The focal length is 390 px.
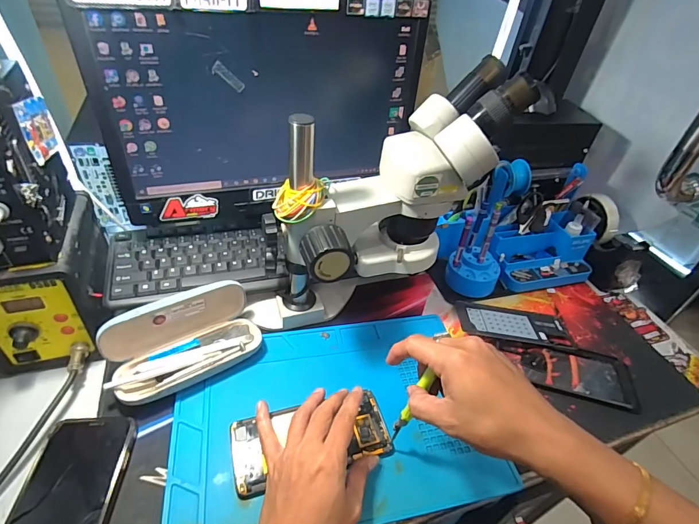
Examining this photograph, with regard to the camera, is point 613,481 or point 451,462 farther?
point 451,462

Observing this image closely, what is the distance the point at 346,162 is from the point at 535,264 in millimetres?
340

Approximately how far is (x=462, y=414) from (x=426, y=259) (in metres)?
0.222

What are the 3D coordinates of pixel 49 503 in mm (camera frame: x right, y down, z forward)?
(-324, 261, 425)

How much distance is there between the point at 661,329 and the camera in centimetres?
57.3

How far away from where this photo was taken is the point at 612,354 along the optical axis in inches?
20.70

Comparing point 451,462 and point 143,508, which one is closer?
point 143,508

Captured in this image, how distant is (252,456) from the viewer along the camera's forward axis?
384mm

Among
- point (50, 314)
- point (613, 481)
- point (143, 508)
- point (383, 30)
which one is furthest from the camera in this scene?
point (383, 30)

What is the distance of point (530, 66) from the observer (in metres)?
0.636

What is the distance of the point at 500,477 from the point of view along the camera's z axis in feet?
1.296

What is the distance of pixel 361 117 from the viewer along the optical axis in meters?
0.514

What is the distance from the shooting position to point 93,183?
2.218ft

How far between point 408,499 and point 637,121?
2.185 feet

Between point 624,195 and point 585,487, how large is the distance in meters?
0.584

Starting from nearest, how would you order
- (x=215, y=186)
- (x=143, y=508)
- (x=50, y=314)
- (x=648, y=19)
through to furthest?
(x=143, y=508)
(x=50, y=314)
(x=215, y=186)
(x=648, y=19)

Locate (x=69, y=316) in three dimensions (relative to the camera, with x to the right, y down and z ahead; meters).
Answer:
(-0.294, 0.058, 0.413)

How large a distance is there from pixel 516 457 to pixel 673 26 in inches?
26.23

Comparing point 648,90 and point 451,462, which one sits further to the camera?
point 648,90

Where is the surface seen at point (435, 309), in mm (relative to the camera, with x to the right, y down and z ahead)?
(125, 68, 568)

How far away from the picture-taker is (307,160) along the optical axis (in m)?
0.387

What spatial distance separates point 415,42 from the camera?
1.552 feet

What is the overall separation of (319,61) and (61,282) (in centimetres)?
36.2
